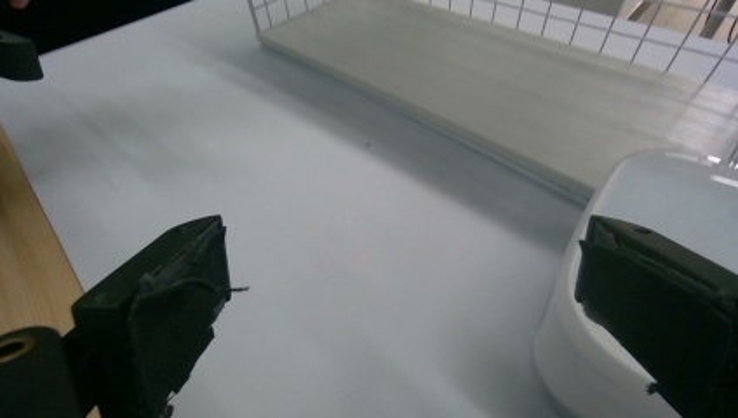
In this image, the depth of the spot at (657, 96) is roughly 27 centimeters.
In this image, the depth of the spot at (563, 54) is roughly 31 centimeters.
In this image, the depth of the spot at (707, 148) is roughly 23 centimeters.
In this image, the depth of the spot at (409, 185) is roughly 25 centimeters.
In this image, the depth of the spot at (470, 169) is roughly 26 centimeters.
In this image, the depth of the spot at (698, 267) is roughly 7 centimeters.
